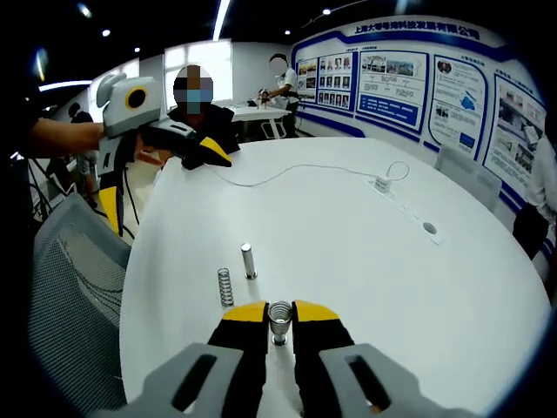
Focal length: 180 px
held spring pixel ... (279, 318)
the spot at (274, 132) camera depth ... 6.8 feet.
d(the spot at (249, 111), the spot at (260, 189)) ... 7.1 feet.
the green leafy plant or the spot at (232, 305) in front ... Not found.
